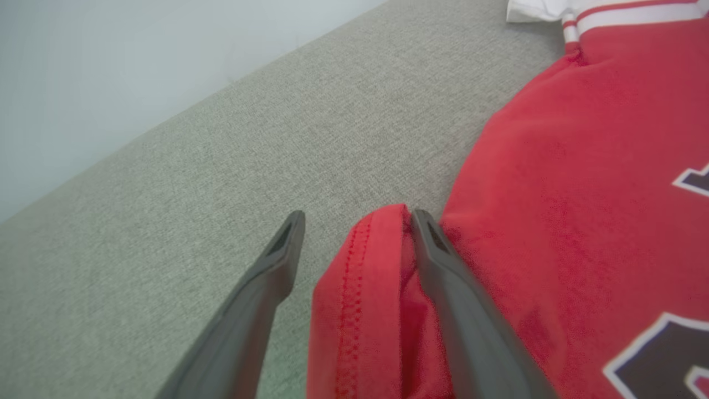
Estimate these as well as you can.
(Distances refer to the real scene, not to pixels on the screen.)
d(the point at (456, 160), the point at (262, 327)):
11 centimeters
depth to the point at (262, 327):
7 centimeters
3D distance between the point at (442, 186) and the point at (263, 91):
15 centimeters
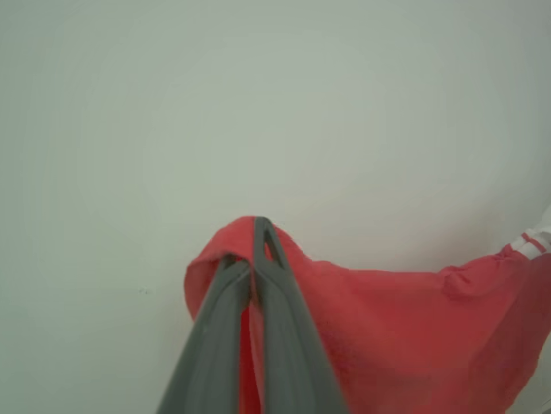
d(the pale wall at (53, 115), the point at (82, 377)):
20 centimeters
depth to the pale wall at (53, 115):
20 centimeters
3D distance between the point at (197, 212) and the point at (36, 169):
12 centimeters
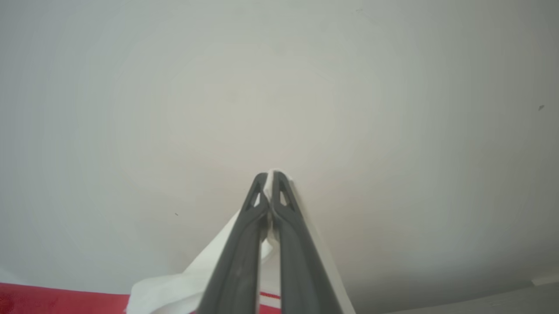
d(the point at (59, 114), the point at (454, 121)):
60 centimeters
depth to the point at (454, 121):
24 centimeters
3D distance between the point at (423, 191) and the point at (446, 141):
7 centimeters
